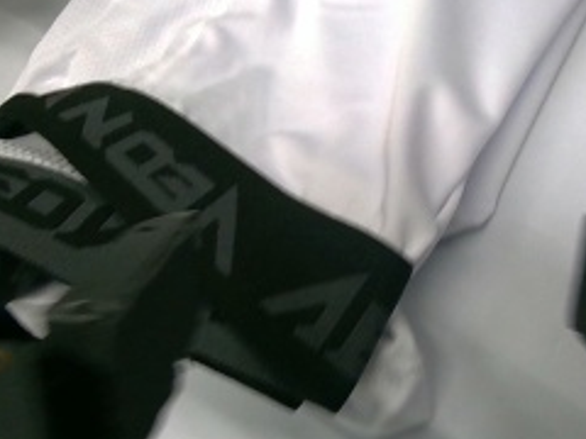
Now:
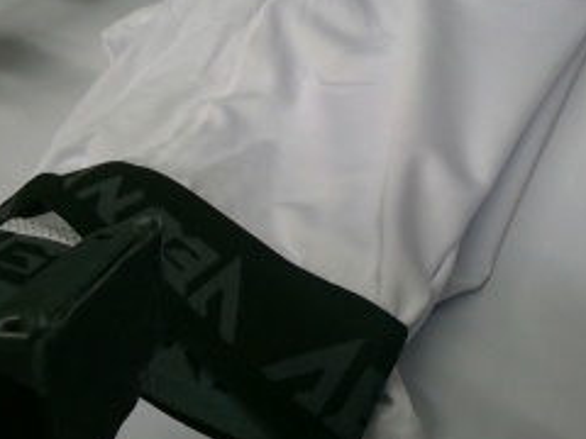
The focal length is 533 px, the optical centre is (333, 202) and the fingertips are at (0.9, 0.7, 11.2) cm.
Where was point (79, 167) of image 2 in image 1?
[60, 86]
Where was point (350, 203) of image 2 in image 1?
[353, 134]
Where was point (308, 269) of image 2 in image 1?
[309, 202]
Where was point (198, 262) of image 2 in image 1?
[192, 190]
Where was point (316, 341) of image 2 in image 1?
[318, 275]
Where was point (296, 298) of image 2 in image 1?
[297, 231]
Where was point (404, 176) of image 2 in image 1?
[410, 107]
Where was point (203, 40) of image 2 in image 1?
out of view
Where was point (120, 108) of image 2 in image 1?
[104, 25]
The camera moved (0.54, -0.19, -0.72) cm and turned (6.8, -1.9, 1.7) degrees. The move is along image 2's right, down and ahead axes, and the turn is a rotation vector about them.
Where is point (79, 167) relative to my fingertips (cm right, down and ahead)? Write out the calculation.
In image 1: (60, 86)
Lens distortion: small
Without the rotation = (60, 86) rotated by (-6.8, 1.9, -1.7) degrees = (84, 160)
Shift in y = 160 - 167 = -7 px, too small to triangulate
Depth by eye ≈ 21.0 cm
Right of the camera = (x - centre x) × depth / focal length = (79 - 333) × 21.0 / 533 = -10.0 cm
Down from the camera = (y - centre y) × depth / focal length = (167 - 202) × 21.0 / 533 = -1.4 cm
From the fingertips = (right, down, depth) - fingertips = (-10.0, -1.4, 21.0) - (0.9, 0.7, 11.2) = (-10.9, -2.1, 9.8) cm
Between the fingers? no
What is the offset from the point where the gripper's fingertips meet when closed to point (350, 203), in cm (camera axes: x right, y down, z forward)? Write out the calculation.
In image 1: (353, 134)
Lens distortion: small
Without the rotation = (353, 134) rotated by (-6.8, 1.9, -1.7) degrees = (369, 197)
Shift in x = 369 - 350 = 19 px
Pixels from centre = 369 - 333 = 36 px
Depth = (focal length × move right - pixels from centre × move ahead) / shift = (533 × 0.54 - 36 × (-0.72)) / 19 = (287.82 - (-25.92)) / 19 = 313.74 / 19 = 16.5 cm
Right of the camera = (x - centre x) × depth / focal length = (350 - 333) × 16.5 / 533 = 0.5 cm
Down from the camera = (y - centre y) × depth / focal length = (203 - 202) × 16.5 / 533 = 0.0 cm
From the fingertips = (right, down, depth) - fingertips = (0.5, 0.0, 16.5) - (0.9, 0.7, 11.2) = (-0.4, -0.7, 5.3) cm
Between the fingers? no
